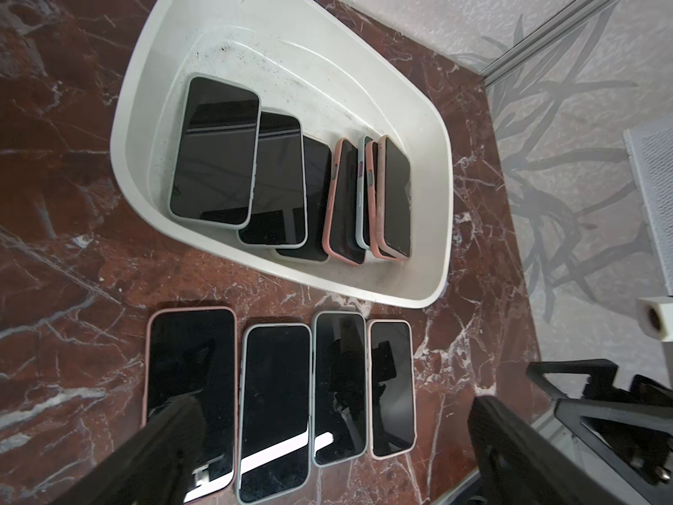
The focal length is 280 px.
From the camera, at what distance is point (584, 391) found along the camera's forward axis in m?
0.29

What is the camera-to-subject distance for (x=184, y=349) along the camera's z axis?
0.25 meters

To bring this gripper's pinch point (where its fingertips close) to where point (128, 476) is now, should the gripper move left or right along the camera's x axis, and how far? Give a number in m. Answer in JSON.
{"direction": "left", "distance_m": 0.047}

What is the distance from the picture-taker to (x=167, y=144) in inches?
10.71

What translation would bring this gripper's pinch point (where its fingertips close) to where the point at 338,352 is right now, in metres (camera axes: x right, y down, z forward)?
(0.003, 0.060, 0.238)

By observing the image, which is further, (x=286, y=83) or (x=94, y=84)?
(x=286, y=83)

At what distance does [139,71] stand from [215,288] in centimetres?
17.5

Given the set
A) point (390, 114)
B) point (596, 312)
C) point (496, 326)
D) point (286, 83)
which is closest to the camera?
point (286, 83)

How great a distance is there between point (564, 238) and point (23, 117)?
85.4cm

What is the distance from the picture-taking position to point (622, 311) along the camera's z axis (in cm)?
55.2

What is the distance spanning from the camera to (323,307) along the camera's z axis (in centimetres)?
34.4

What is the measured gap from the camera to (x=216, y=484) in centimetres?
24.5

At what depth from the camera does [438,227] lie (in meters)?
0.38

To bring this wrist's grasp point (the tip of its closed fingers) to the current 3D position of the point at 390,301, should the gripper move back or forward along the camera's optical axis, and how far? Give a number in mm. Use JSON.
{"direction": "forward", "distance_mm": 201}

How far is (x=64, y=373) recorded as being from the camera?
212 mm

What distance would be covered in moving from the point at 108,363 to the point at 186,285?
0.262 ft

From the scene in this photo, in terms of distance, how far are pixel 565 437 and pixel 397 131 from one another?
2.237 feet

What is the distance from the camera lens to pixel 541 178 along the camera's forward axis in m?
0.65

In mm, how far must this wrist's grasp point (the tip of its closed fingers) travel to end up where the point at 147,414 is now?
214

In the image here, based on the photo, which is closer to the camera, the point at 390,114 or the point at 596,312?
the point at 390,114

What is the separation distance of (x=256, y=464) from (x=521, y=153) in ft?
2.58

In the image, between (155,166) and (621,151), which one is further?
(621,151)

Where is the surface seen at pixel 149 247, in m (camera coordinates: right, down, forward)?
(-0.170, -0.004, 0.255)

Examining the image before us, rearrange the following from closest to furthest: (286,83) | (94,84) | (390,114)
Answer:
(94,84) < (286,83) < (390,114)

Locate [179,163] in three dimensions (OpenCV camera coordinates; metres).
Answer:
(-0.149, -0.079, 0.266)

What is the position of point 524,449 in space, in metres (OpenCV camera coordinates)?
(0.045, 0.045, 0.069)

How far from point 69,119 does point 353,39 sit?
295 millimetres
